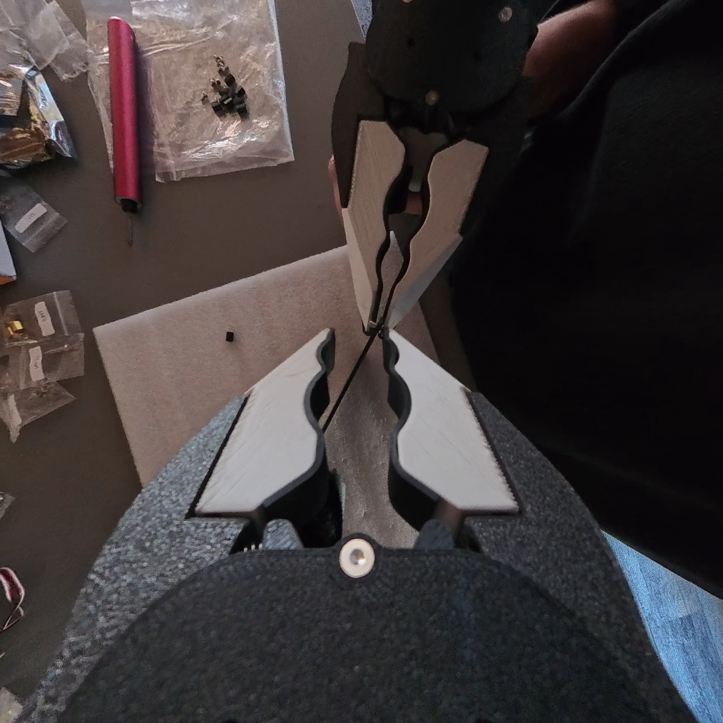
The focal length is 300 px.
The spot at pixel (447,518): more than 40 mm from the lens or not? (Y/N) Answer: Y
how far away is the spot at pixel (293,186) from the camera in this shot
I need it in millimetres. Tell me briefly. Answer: Depth: 279 mm.
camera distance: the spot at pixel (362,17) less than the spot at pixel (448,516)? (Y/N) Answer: N
